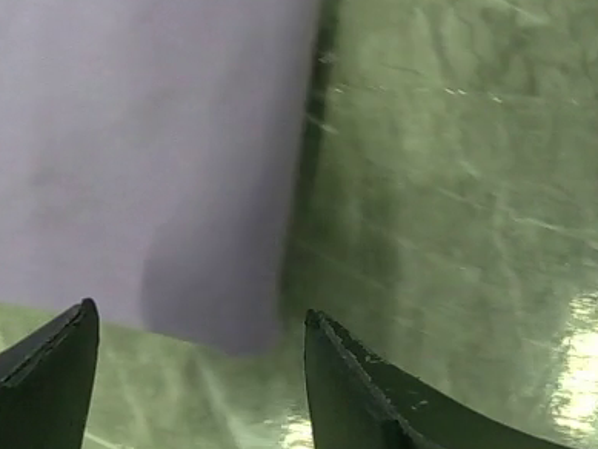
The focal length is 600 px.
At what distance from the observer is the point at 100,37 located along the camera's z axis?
0.657ft

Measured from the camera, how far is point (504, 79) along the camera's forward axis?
7.01 inches

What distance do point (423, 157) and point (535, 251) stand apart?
0.04 m

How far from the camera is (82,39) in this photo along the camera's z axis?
0.20 meters

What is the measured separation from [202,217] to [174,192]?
0.49 inches

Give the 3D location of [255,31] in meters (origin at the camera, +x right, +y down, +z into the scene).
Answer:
(-0.014, -0.060, 0.190)

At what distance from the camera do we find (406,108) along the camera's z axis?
7.19 inches

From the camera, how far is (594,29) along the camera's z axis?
0.571 feet

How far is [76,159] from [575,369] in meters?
0.17

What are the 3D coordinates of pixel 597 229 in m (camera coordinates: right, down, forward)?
(0.080, 0.002, 0.174)

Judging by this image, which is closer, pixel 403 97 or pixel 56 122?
pixel 403 97

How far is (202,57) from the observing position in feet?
0.64

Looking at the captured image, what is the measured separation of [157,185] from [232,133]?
0.03 meters

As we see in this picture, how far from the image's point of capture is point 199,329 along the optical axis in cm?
19.4

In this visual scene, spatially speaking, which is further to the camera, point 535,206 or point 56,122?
point 56,122

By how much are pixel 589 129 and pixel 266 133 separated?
0.295 ft

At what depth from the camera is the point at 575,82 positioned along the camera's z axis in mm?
175

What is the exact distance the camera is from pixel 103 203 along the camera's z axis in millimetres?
200

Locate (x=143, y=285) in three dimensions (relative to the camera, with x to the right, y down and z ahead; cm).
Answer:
(-5.2, 2.0, 19.7)

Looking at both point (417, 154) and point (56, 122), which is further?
point (56, 122)

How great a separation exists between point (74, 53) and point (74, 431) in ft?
0.44
